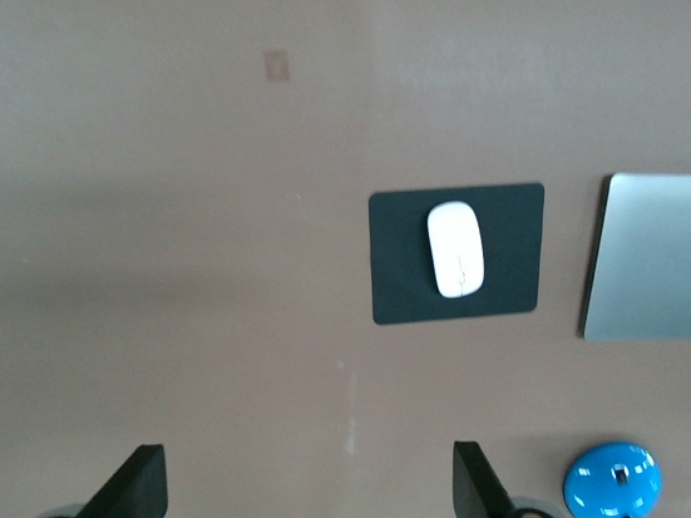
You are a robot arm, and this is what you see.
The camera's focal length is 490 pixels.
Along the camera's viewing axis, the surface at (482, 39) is 19.9 inches out.
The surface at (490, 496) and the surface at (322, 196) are 17.5 inches apart.
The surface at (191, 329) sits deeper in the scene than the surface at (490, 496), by 17.6 inches.
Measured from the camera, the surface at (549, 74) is 20.6 inches away.
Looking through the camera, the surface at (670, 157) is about 22.0 inches away.
